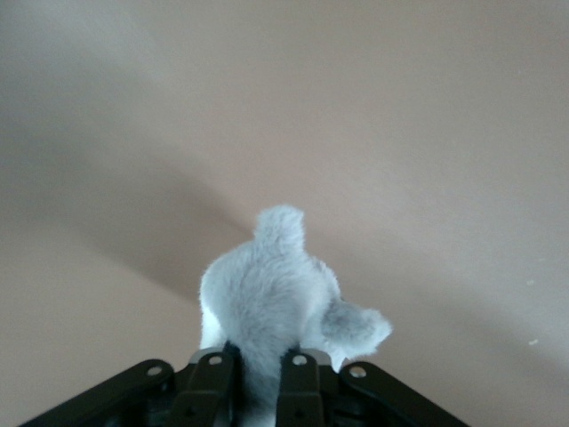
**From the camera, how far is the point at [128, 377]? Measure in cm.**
Roughly 10.7 centimetres

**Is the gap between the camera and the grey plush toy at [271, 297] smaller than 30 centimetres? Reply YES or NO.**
YES

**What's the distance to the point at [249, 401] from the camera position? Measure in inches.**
Roughly 4.7 inches

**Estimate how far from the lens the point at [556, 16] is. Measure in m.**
Roughly 0.290 metres

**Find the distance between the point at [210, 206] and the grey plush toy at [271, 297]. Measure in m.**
Roughly 0.169 metres

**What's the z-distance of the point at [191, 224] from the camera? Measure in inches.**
Roughly 11.3 inches

